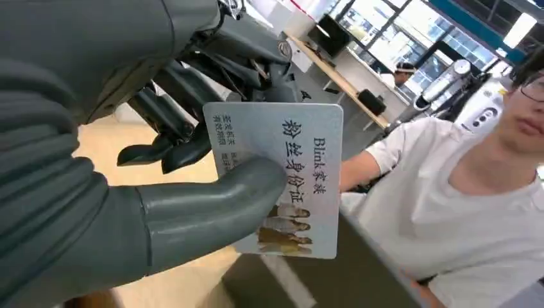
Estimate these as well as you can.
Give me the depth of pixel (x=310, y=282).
I'd estimate 24.2 cm.
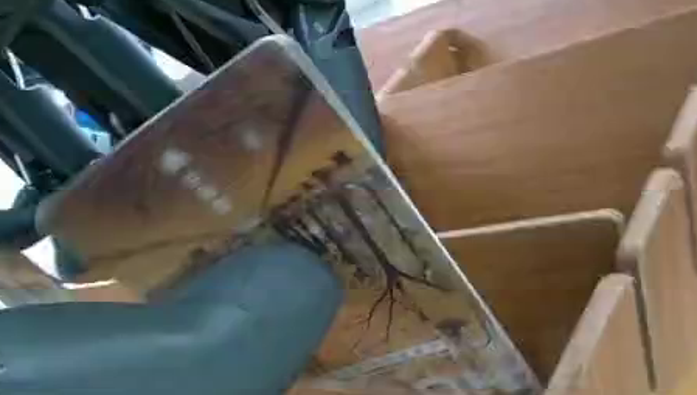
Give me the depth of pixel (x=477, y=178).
I'd estimate 21.2 cm.
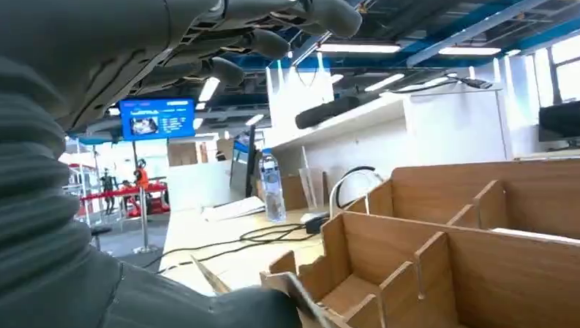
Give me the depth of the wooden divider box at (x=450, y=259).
I'd estimate 16.4 cm.
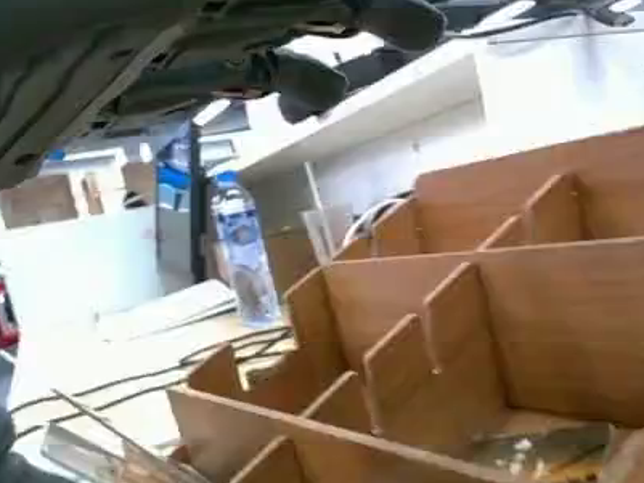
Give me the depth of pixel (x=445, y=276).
I'd estimate 23.5 cm.
